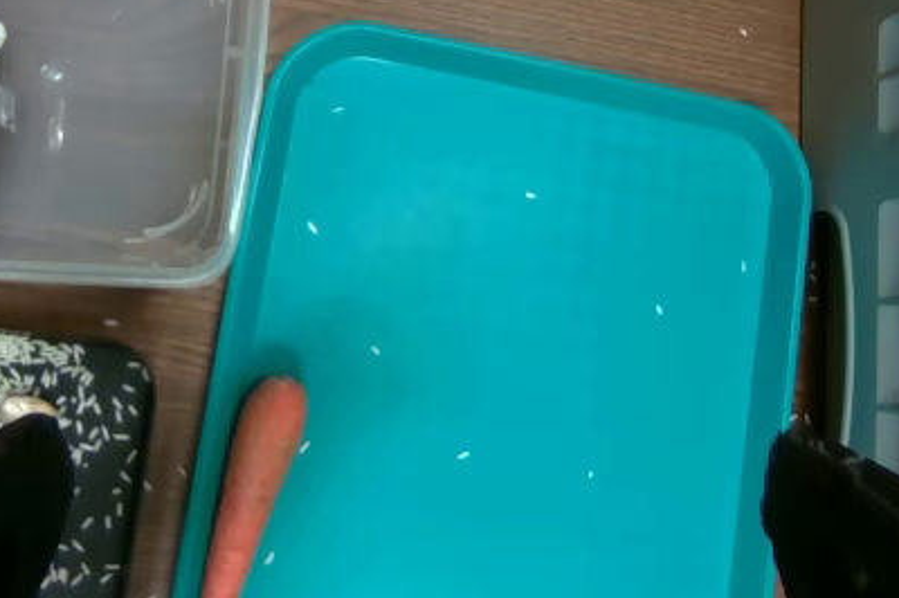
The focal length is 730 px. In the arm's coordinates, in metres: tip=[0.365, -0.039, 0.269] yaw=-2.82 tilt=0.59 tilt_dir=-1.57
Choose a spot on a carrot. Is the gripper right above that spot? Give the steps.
Carrot: at (275, 410)
Spot straight below the gripper: (302, 322)
Offset right in the image ≈ -0.013 m
Offset up in the image ≈ -0.038 m
Image right, in the arm's axes = (cos(yaw), sin(yaw)) = (cos(-2.82), sin(-2.82)) = (-0.949, -0.316)
Image up, in the arm's axes = (-sin(yaw), cos(yaw)) = (0.316, -0.949)
Move = offset right × image right + offset up × image up = -0.013 × (-0.949, -0.316) + (-0.038) × (0.316, -0.949) = (0.000, 0.040) m
Goal = tip + move = (0.365, -0.039) + (0.000, 0.040) = (0.365, 0.001) m
Distance to move = √(0.000² + 0.040²) = 0.040 m
Lined up (within 0.02 m)? 0.040 ≥ 0.02, so no
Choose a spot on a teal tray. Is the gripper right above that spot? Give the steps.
Teal tray: at (515, 284)
Spot straight below the gripper: (302, 322)
Offset right in the image ≈ 0.110 m
Offset up in the image ≈ 0.019 m
Image right, in the arm's axes = (cos(yaw), sin(yaw)) = (cos(-2.82), sin(-2.82)) = (-0.949, -0.316)
Image up, in the arm's axes = (-sin(yaw), cos(yaw)) = (0.316, -0.949)
Move = offset right × image right + offset up × image up = 0.110 × (-0.949, -0.316) + 0.019 × (0.316, -0.949) = (-0.098, -0.053) m
Goal = tip + move = (0.365, -0.039) + (-0.098, -0.053) = (0.267, -0.092) m
Distance to move = √((-0.098)² + (-0.053)²) = 0.111 m
Lined up (within 0.02 m)? 0.111 ≥ 0.02, so no
